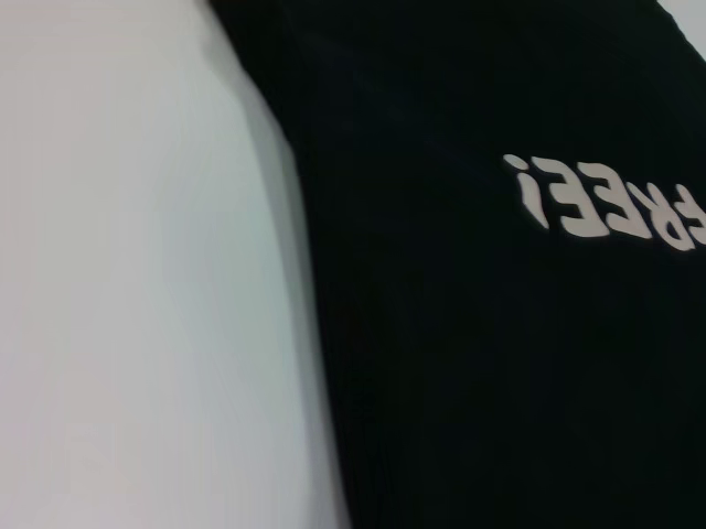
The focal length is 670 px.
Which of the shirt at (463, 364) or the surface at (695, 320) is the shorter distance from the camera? The shirt at (463, 364).
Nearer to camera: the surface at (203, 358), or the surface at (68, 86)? The surface at (203, 358).
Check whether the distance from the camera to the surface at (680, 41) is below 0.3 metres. No.
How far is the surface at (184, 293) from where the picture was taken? 0.215 metres.
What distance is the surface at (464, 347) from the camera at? 0.254 metres.
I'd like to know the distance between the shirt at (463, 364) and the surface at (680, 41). 0.484 metres.
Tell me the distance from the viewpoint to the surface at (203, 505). 0.180 metres.
